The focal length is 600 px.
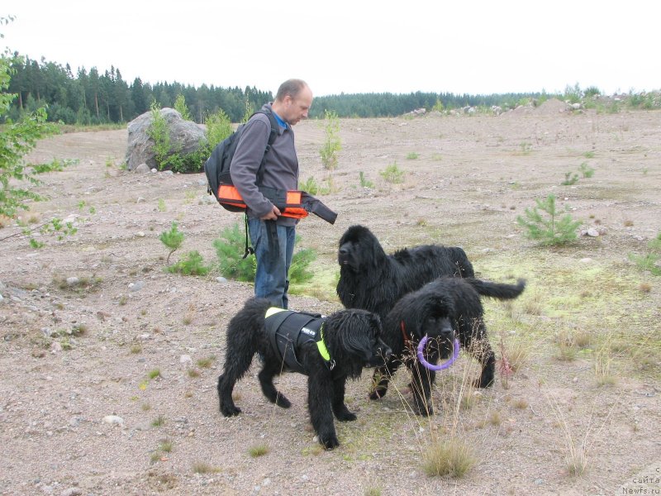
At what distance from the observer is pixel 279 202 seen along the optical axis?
5.18 metres

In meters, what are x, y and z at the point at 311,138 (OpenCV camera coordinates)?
(-1.14, -6.42, 35.41)

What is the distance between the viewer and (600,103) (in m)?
39.6

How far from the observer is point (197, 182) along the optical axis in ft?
63.5

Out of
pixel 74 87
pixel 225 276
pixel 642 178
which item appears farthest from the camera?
pixel 74 87

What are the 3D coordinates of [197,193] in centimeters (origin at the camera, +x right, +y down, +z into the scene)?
(-377, -154, 1719)

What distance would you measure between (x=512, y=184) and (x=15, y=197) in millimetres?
12161

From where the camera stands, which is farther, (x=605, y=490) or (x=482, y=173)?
(x=482, y=173)

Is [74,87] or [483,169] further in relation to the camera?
[74,87]

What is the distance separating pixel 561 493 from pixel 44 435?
3573mm

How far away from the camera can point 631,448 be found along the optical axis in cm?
407

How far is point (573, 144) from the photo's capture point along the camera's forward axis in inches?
943

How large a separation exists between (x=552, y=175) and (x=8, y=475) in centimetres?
1573

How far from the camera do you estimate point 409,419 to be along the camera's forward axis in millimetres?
4609

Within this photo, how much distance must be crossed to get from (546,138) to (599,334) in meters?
23.5

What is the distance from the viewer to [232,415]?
4832 mm

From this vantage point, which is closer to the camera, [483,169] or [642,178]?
[642,178]

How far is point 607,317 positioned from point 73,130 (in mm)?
47820

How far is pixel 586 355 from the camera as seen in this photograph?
567 centimetres

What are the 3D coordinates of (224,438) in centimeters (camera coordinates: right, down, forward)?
(-79, 142, 452)

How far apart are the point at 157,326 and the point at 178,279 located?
1599 millimetres

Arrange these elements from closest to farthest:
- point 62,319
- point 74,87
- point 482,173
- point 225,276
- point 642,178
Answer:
1. point 62,319
2. point 225,276
3. point 642,178
4. point 482,173
5. point 74,87

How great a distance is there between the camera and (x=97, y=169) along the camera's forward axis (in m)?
24.5
